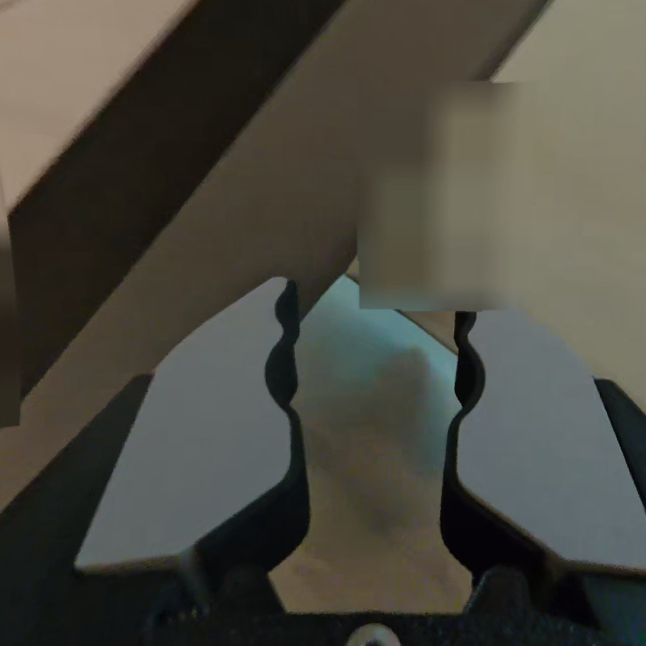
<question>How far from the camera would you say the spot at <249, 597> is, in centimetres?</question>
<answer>about 5.9cm</answer>
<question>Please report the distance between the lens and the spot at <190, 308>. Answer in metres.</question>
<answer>about 0.170m</answer>
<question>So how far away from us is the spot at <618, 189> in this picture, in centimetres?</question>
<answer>about 15.4cm</answer>
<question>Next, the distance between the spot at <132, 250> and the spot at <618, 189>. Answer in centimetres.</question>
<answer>about 16.6cm</answer>
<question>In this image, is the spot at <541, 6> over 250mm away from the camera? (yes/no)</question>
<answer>no</answer>
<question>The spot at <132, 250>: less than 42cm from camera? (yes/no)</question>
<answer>yes</answer>
